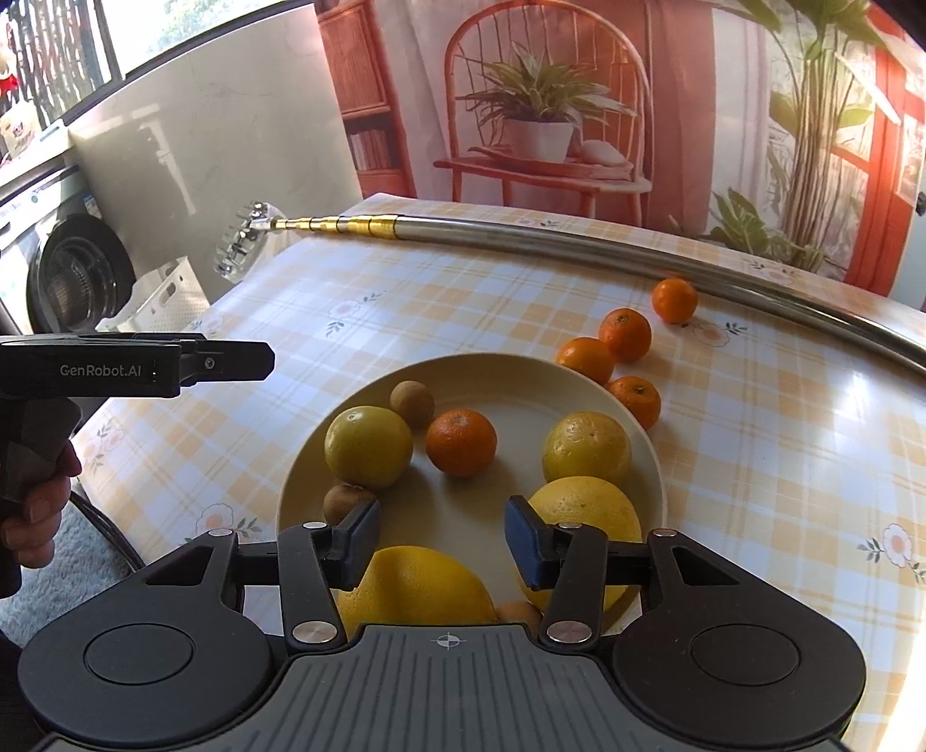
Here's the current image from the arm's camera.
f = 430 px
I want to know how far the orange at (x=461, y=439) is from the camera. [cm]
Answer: 22.0 cm
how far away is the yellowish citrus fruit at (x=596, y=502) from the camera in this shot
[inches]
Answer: 6.2 in
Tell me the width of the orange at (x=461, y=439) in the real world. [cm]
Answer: 3.7 cm
